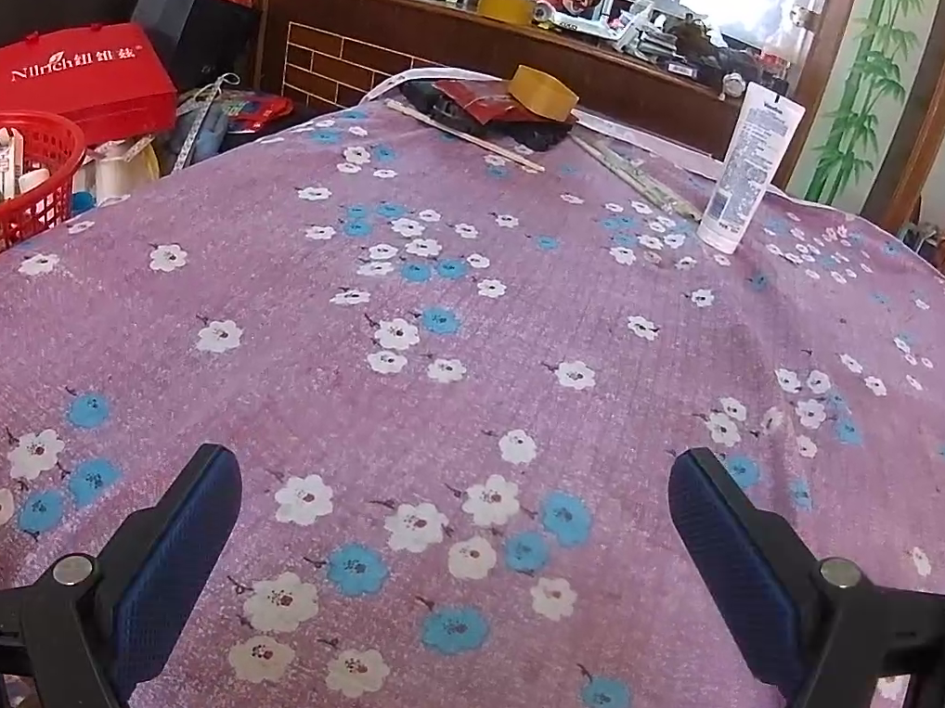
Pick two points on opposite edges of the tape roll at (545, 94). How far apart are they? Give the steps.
True size ~ 7.6 cm
Opposite edges: (509, 78), (571, 109)
Apparent size = sqrt((571 - 509)**2 + (109 - 78)**2) = 69 px
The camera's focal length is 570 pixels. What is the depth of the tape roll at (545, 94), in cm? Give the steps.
Distance from the camera = focal length * true size / apparent size = 570 * 7.6 / 69 = 62.8 cm
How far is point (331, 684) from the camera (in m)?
0.142
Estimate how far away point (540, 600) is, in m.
0.188
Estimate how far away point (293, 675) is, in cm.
14.2
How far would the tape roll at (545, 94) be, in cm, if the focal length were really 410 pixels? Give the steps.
Distance from the camera = focal length * true size / apparent size = 410 * 7.6 / 69 = 45.2 cm
